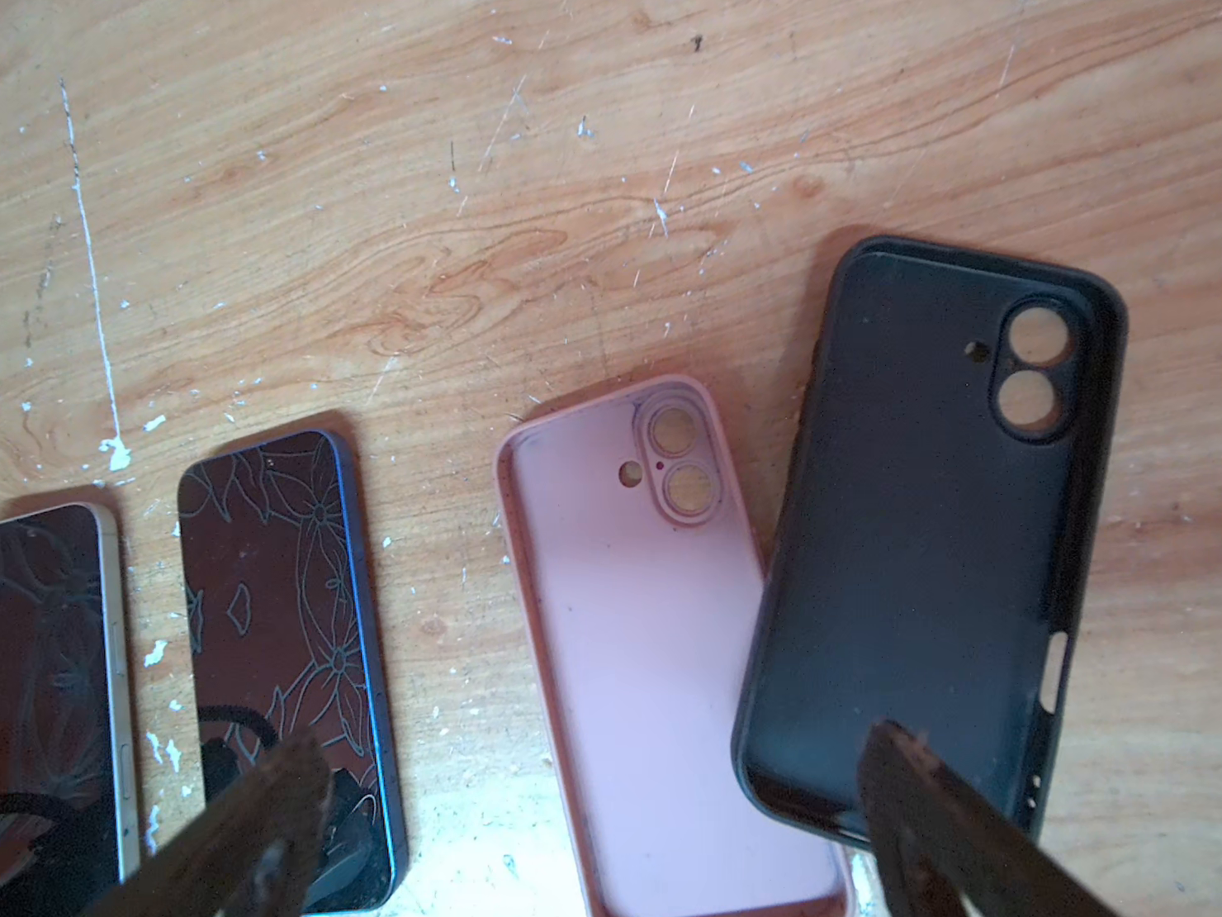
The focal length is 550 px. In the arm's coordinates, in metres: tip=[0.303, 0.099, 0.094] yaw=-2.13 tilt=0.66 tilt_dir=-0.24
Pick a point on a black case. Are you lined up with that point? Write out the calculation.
Black case: at (930, 504)
Going straight down, the gripper lands at: (661, 657)
Offset right in the image: about 0.077 m
Offset up in the image: about 0.043 m
Image right, in the arm's axes = (cos(yaw), sin(yaw)) = (cos(-2.13), sin(-2.13)) = (-0.531, -0.848)
Image up, in the arm's axes = (-sin(yaw), cos(yaw)) = (0.848, -0.531)
Move = offset right * image right + offset up * image up = 0.077 * (-0.531, -0.848) + 0.043 * (0.848, -0.531) = (-0.004, -0.088) m
Target = tip + move = (0.303, 0.099) + (-0.004, -0.088) = (0.299, 0.011) m
Length of the move = sqrt((-0.004)^2 + (-0.088)^2) = 0.088 m
Lined up (within 0.02 m)? 0.088 >= 0.02, so no
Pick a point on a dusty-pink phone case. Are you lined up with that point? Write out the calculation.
Dusty-pink phone case: at (665, 667)
Going straight down, the gripper lands at: (661, 657)
Offset right in the image: about 0.001 m
Offset up in the image: about -0.003 m
Image right, in the arm's axes = (cos(yaw), sin(yaw)) = (cos(-2.13), sin(-2.13)) = (-0.531, -0.848)
Image up, in the arm's axes = (-sin(yaw), cos(yaw)) = (0.848, -0.531)
Move = offset right * image right + offset up * image up = 0.001 * (-0.531, -0.848) + (-0.003) * (0.848, -0.531) = (-0.003, 0.001) m
Target = tip + move = (0.303, 0.099) + (-0.003, 0.001) = (0.300, 0.100) m
Length of the move = sqrt((-0.003)^2 + 0.001^2) = 0.003 m
Lined up (within 0.02 m)? 0.003 < 0.02, so yes
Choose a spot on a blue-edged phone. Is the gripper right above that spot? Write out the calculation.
Blue-edged phone: at (286, 624)
Going straight down, the gripper lands at: (661, 657)
Offset right in the image: about -0.131 m
Offset up in the image: about 0.004 m
Image right, in the arm's axes = (cos(yaw), sin(yaw)) = (cos(-2.13), sin(-2.13)) = (-0.531, -0.848)
Image up, in the arm's axes = (-sin(yaw), cos(yaw)) = (0.848, -0.531)
Move = offset right * image right + offset up * image up = -0.131 * (-0.531, -0.848) + 0.004 * (0.848, -0.531) = (0.073, 0.109) m
Target = tip + move = (0.303, 0.099) + (0.073, 0.109) = (0.376, 0.208) m
Length of the move = sqrt(0.073^2 + 0.109^2) = 0.131 m
Lined up (within 0.02 m)? 0.131 >= 0.02, so no
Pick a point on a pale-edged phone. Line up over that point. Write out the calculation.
Pale-edged phone: at (27, 676)
Going straight down, the gripper lands at: (661, 657)
Offset right in the image: about -0.250 m
Offset up in the image: about -0.019 m
Image right, in the arm's axes = (cos(yaw), sin(yaw)) = (cos(-2.13), sin(-2.13)) = (-0.531, -0.848)
Image up, in the arm's axes = (-sin(yaw), cos(yaw)) = (0.848, -0.531)
Move = offset right * image right + offset up * image up = -0.250 * (-0.531, -0.848) + (-0.019) * (0.848, -0.531) = (0.117, 0.222) m
Target = tip + move = (0.303, 0.099) + (0.117, 0.222) = (0.420, 0.321) m
Length of the move = sqrt(0.117^2 + 0.222^2) = 0.251 m
Lined up to begin with (within 0.02 m)? 0.251 >= 0.02, so no
